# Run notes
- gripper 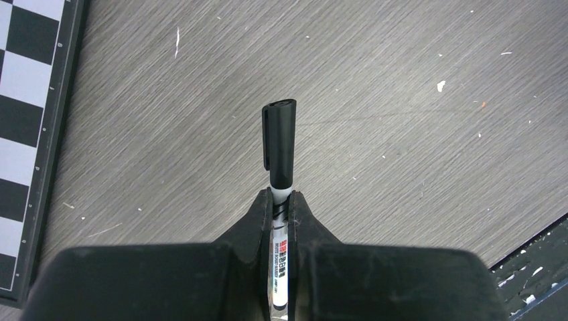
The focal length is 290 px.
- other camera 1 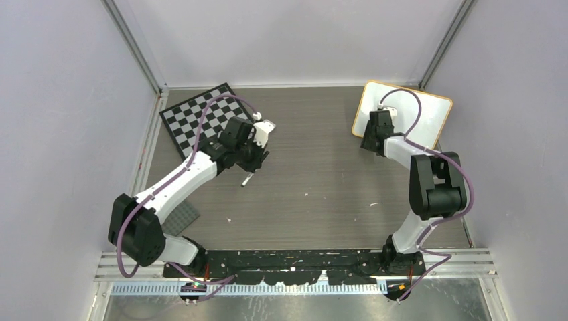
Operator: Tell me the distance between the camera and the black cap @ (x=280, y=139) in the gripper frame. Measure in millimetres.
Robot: 121 mm
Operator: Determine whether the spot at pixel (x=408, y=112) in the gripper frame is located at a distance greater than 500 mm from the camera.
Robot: no
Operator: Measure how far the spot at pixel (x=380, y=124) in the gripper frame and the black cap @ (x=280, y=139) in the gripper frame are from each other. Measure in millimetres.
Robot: 179 mm
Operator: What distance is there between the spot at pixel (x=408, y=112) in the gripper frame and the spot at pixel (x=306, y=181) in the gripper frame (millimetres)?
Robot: 116 mm
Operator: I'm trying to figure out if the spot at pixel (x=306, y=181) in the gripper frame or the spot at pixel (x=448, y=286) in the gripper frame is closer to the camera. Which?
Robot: the spot at pixel (x=448, y=286) in the gripper frame
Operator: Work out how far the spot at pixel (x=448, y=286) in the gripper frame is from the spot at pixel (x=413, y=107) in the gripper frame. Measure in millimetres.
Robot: 269 mm
